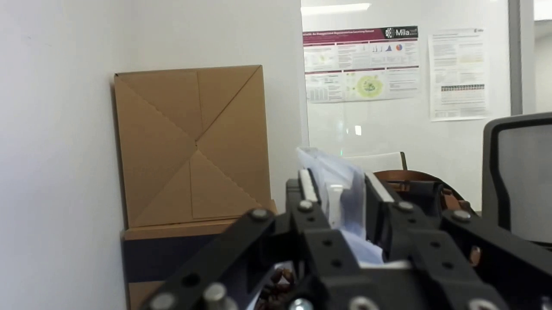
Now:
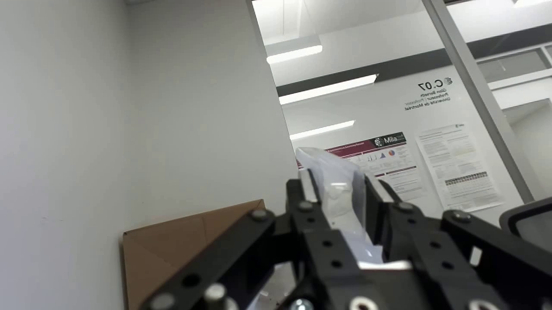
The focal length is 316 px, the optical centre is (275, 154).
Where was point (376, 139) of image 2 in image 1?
[387, 29]
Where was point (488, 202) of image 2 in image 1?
[474, 114]
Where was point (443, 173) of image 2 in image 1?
[443, 78]
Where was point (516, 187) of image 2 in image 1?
[510, 100]
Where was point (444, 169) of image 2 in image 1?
[445, 75]
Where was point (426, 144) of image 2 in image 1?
[437, 44]
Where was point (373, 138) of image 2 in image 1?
[384, 28]
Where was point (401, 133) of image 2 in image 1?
[415, 27]
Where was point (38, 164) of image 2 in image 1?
out of view
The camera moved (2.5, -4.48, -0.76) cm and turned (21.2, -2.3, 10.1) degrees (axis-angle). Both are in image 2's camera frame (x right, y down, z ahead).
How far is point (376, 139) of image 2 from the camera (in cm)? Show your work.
Same point in image 1: (387, 29)
Lens distortion: small
Corrected for the turn = (387, 29) rotated by (-21.2, 2.3, -10.1) degrees = (380, 133)
Parallax in y = 133 - 139 = -6 px, too small to triangulate
Depth ~ 232.7 cm
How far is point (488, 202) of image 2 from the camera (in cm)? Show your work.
Same point in image 1: (474, 114)
Lens distortion: small
Corrected for the turn = (474, 114) rotated by (-21.2, 2.3, -10.1) degrees = (493, 195)
Parallax in y = 195 - 202 = -7 px, too small to triangulate
Depth ~ 204.7 cm
